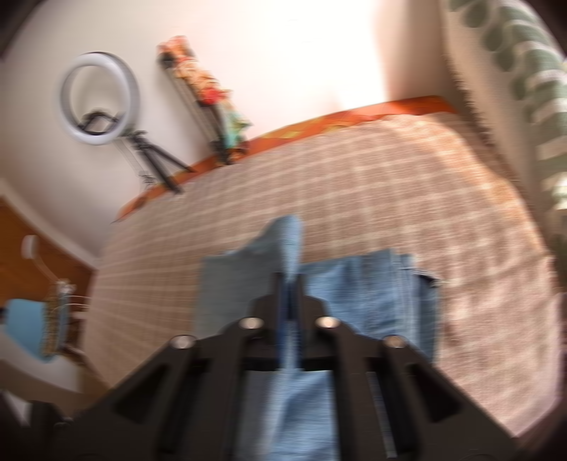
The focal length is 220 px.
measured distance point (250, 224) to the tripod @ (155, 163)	0.329 m
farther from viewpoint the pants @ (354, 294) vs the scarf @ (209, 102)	the scarf
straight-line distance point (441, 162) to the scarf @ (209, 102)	0.424 m
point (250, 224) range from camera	0.350 m
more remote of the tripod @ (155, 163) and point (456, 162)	the tripod @ (155, 163)
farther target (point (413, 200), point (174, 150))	point (174, 150)
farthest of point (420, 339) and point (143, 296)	point (143, 296)
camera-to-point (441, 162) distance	0.262 m
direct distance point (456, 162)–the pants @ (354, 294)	0.268 m
